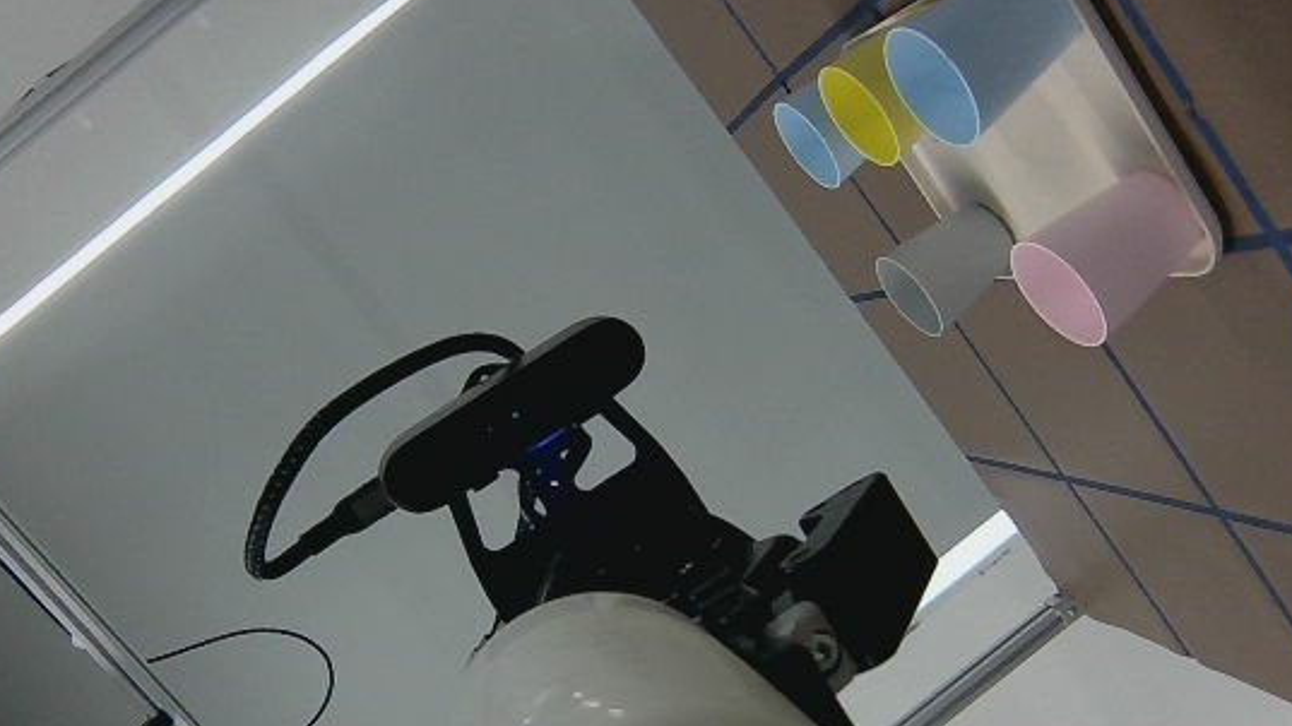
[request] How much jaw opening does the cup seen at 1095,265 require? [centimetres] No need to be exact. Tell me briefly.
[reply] Probably around 7cm.
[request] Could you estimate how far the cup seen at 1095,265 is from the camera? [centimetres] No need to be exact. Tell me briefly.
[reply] Maybe 62cm.
